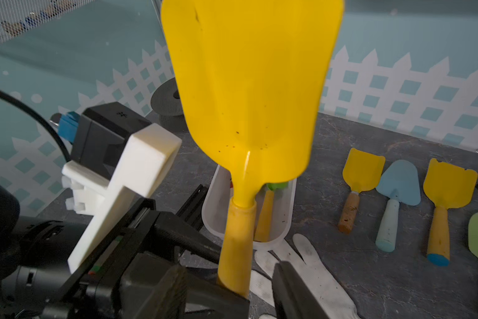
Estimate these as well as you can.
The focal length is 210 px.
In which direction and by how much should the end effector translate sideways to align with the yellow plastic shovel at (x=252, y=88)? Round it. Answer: 1 centimetre right.
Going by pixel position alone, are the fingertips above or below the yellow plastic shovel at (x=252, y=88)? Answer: The fingertips appear below the yellow plastic shovel at (x=252, y=88) in the photo.
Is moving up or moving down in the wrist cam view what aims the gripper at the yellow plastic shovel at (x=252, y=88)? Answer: Up.
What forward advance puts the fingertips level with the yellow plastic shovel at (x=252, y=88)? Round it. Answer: 4 centimetres.
